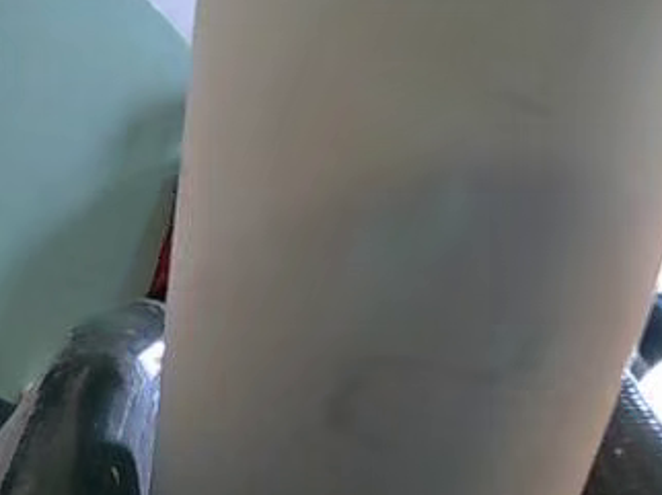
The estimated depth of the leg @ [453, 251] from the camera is 0.053 meters.
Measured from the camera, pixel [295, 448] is 0.055 meters away.
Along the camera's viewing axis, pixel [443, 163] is 0.052 meters out.
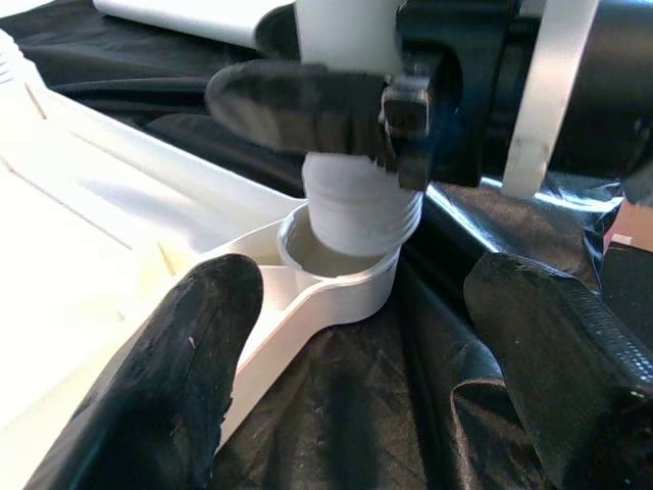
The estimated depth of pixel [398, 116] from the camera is 0.084 meters.
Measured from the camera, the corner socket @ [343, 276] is 0.167 meters away.
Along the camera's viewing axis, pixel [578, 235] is 0.215 meters out.
